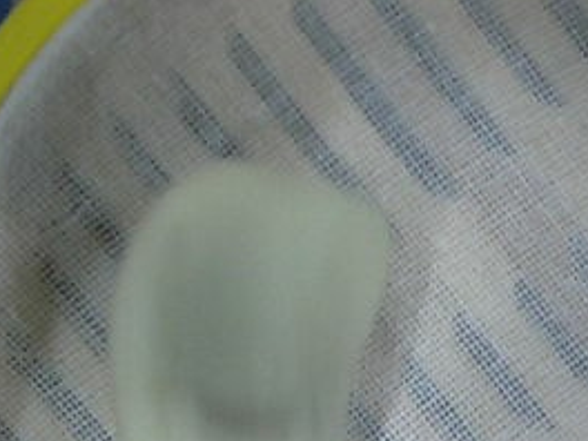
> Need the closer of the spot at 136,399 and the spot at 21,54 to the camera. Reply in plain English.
Should be the spot at 21,54.
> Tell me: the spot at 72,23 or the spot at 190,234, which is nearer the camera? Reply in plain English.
Going with the spot at 72,23.
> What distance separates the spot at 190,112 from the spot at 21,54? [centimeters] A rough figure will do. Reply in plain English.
Somewhere around 4 centimeters.
